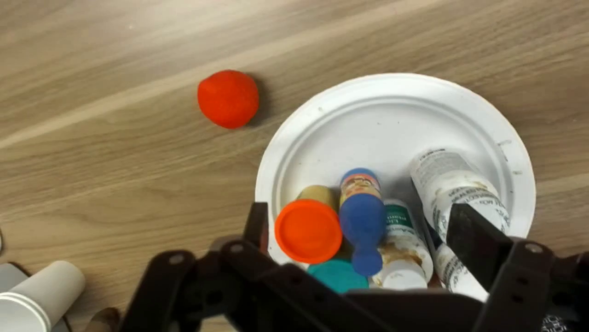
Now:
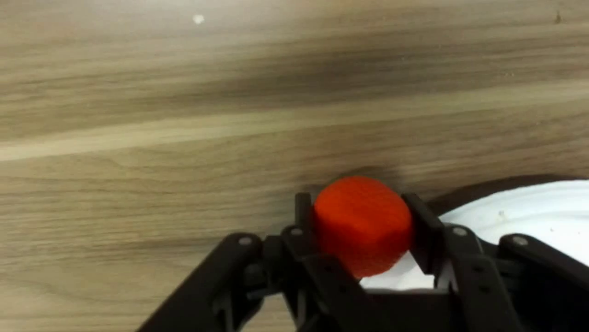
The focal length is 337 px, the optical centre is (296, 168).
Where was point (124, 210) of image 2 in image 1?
[116, 153]
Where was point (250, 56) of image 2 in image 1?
[163, 42]
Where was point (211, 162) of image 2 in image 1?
[158, 112]
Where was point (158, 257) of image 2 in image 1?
[142, 184]
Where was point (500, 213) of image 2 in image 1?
[319, 108]
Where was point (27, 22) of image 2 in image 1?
[53, 47]
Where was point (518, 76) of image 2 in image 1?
[315, 22]
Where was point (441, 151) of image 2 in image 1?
[288, 79]
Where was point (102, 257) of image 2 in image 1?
[110, 189]
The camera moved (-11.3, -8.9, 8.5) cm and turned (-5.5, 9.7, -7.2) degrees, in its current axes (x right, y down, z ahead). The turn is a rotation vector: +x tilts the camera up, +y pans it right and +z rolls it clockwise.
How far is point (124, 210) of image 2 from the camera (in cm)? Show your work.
Same point in image 1: (116, 153)
Lens distortion: small
Corrected for the turn = (116, 153) rotated by (5.5, -9.7, 7.2) degrees = (38, 87)
Parallax in y = 87 - 210 = -123 px
Pixels from centre = 87 - 168 = -81 px
Depth = (focal length · move down - pixels from centre · move ahead) / parallax = (337 · (-8.9) - (-81) · 8.5) / (-123) = (-2999.3 - (-688.5)) / (-123) = -2310.8 / (-123) = 18.8 cm
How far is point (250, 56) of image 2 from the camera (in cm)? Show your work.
Same point in image 1: (163, 42)
Lens distortion: small
Corrected for the turn = (163, 42) rotated by (5.5, -9.7, 7.2) degrees = (105, -31)
Parallax in x = 105 - 250 = -145 px
Pixels from centre = 105 - 296 = -191 px
Depth = (focal length · move right - pixels from centre · move ahead) / parallax = (337 · (-11.3) - (-191) · 8.5) / (-145) = (-3808.1 - (-1623.5)) / (-145) = -2184.6 / (-145) = 15.1 cm
